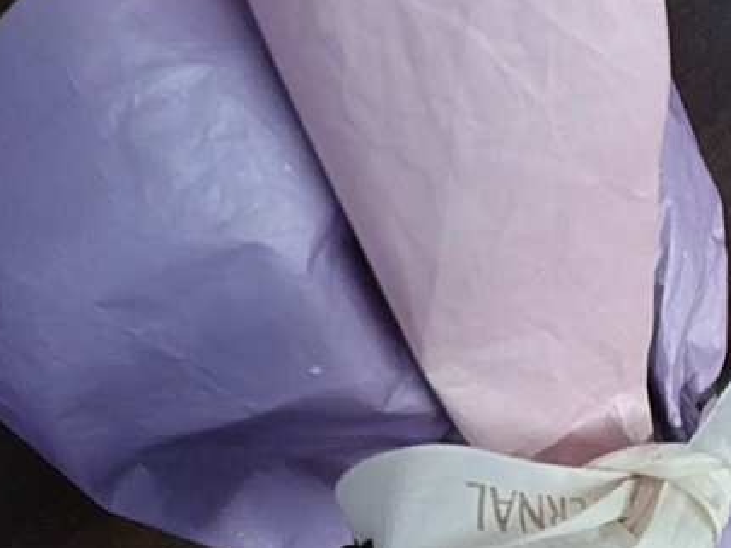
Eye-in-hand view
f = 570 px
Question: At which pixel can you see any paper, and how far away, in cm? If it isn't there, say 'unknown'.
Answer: <115, 292>, 8.1 centimetres

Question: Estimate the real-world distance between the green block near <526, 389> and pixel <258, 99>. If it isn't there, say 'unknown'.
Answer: unknown

